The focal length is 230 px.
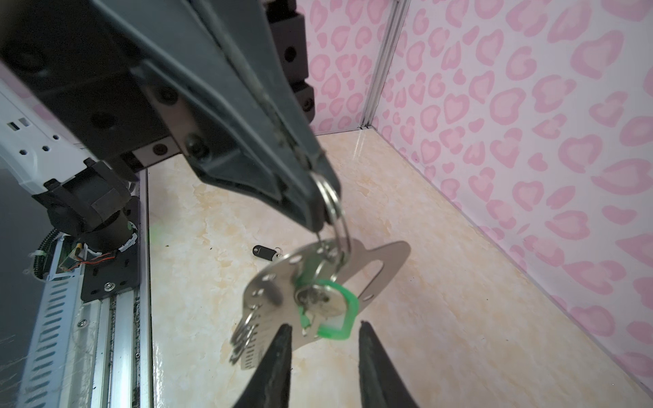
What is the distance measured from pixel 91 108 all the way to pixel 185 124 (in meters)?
0.03

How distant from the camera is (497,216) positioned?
57.5 cm

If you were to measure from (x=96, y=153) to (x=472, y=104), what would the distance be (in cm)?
70.2

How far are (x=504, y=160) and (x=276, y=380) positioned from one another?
25.98 inches

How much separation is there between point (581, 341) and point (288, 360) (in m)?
0.64

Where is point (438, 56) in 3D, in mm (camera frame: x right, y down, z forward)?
(312, -378, 623)

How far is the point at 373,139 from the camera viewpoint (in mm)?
805

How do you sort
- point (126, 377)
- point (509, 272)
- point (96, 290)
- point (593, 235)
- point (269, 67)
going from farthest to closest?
point (509, 272), point (593, 235), point (96, 290), point (126, 377), point (269, 67)

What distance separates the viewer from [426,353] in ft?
1.24

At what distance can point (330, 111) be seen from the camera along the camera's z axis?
0.82m

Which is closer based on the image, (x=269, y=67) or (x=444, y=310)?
(x=269, y=67)

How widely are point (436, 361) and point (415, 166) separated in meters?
0.54

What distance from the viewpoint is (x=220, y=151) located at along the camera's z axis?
96 mm

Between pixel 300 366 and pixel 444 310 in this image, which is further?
pixel 444 310

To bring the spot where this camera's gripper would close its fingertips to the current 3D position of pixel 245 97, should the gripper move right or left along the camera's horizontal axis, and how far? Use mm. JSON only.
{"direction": "left", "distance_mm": 19}

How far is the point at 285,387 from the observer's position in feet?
0.25

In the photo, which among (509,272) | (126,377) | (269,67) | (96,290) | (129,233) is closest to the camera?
(269,67)

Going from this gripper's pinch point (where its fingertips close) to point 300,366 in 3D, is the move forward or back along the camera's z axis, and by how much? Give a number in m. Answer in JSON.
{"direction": "forward", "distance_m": 0.243}

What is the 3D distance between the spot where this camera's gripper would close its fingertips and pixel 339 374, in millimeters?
306

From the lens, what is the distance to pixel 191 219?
0.47 metres

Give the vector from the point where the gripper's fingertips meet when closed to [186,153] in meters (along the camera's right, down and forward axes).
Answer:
(-0.056, -0.070, 0.001)

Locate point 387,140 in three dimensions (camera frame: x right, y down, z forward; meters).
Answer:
(0.230, -0.220, 0.840)

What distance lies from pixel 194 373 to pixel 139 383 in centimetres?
6.7

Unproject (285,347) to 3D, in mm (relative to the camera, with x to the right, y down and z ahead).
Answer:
(-13, 46, 78)

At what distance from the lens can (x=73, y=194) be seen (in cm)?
29.3

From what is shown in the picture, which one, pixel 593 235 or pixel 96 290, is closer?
pixel 96 290

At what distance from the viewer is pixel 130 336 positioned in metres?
0.33
